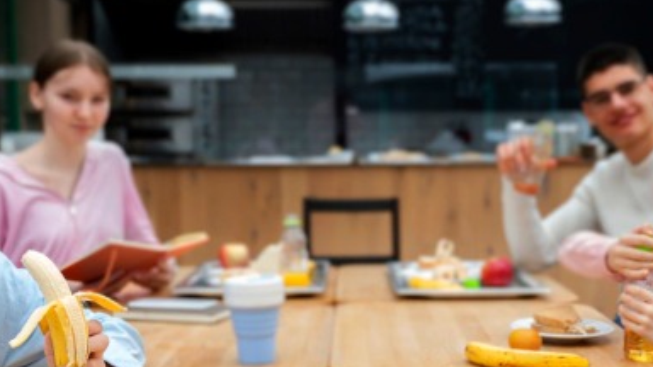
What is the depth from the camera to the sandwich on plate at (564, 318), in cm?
189.4
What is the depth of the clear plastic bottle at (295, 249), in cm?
268.6
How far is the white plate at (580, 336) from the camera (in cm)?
189.7
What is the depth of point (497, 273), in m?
2.541
